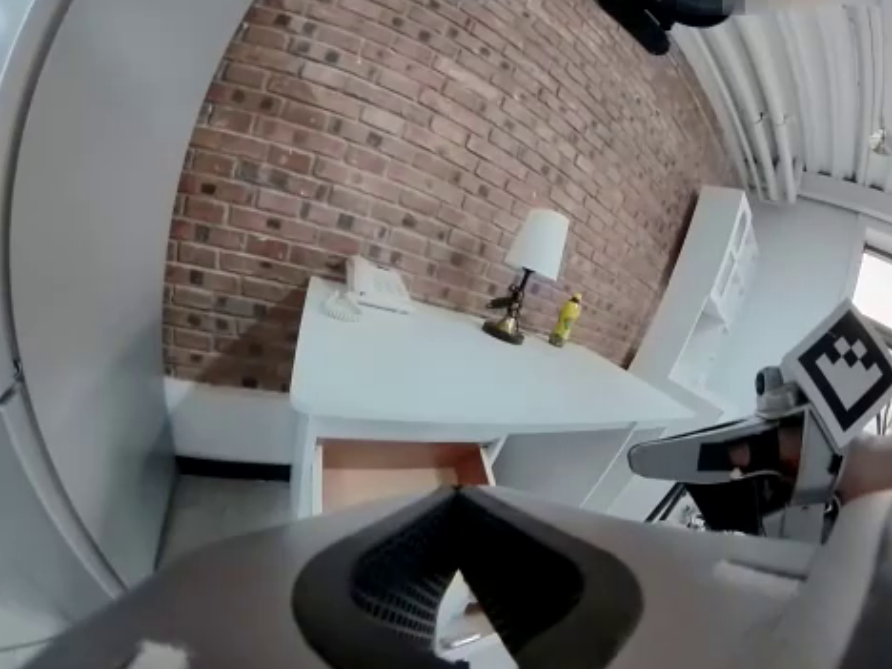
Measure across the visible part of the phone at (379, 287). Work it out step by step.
True size ≈ 16.8 cm
Endpoints: (347, 274), (411, 301)
Apparent size = √((411 - 347)² + (301 - 274)²) = 69 px
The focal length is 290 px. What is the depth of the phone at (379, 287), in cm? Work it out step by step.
Depth = focal length × true size / apparent size = 290 × 16.8 / 69 = 70.6 cm
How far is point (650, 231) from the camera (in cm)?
134.1
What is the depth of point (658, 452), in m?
0.157
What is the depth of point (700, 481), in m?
0.137
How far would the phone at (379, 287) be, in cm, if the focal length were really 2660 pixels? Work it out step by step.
Depth = focal length × true size / apparent size = 2660 × 16.8 / 69 = 647.7 cm
